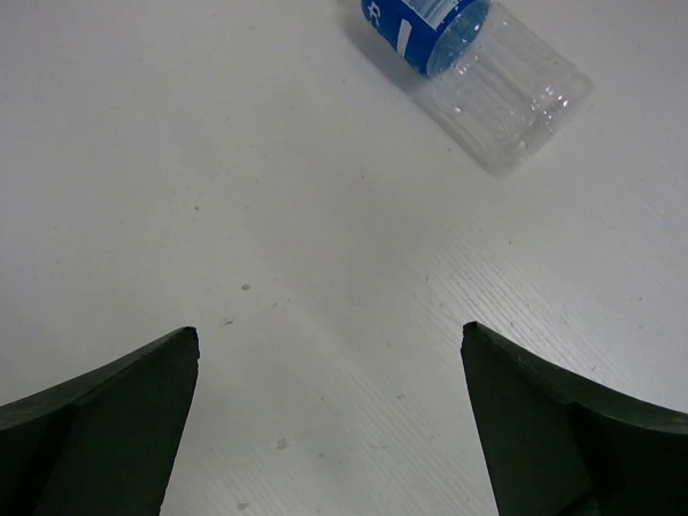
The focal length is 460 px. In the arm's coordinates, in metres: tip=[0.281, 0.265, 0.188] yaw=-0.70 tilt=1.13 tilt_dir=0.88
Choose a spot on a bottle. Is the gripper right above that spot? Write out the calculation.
Bottle: pixel (500, 90)
Spot straight below the gripper: (345, 365)
Offset right in the image ~ 0.119 m
Offset up in the image ~ 0.200 m
Image right, in the arm's axes = (cos(yaw), sin(yaw)) = (cos(-0.70), sin(-0.70)) = (0.765, -0.644)
Image up, in the arm's axes = (-sin(yaw), cos(yaw)) = (0.644, 0.765)
Move = offset right * image right + offset up * image up = 0.119 * (0.765, -0.644) + 0.200 * (0.644, 0.765) = (0.220, 0.076) m
New position = tip + move = (0.281, 0.265) + (0.220, 0.076) = (0.501, 0.341) m
Length of the move = sqrt(0.220**2 + 0.076**2) = 0.233 m
Lined up (within 0.02 m)? 0.233 >= 0.02, so no
